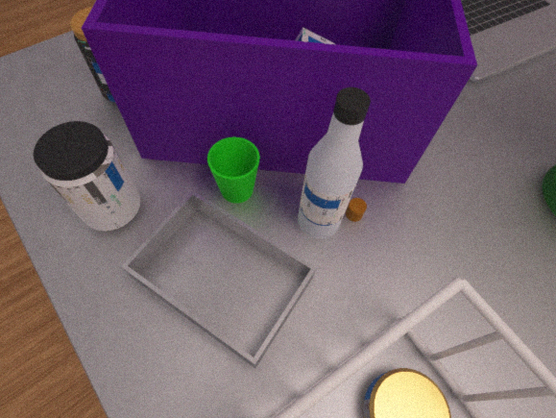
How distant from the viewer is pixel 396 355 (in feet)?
1.466

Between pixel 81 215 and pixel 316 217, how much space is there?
0.294m

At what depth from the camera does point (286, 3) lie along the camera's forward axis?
63.2cm

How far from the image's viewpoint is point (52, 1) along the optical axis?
206.3 centimetres

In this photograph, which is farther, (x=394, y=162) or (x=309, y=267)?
(x=394, y=162)

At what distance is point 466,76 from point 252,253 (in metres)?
0.322

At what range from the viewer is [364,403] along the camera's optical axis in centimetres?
41.4

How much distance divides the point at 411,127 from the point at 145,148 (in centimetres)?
36.7

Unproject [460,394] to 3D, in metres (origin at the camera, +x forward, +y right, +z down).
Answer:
(0.419, 0.202, 0.205)

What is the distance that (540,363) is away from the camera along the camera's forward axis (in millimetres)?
291

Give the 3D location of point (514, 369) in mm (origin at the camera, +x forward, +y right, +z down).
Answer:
(444, 278, 189)

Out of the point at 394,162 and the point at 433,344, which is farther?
the point at 394,162

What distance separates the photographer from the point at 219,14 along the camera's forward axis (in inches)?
26.08

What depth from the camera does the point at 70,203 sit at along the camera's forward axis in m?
0.443

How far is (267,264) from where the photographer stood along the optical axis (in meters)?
0.492

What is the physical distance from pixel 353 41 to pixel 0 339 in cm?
137.1

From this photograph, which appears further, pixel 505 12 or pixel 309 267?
pixel 505 12
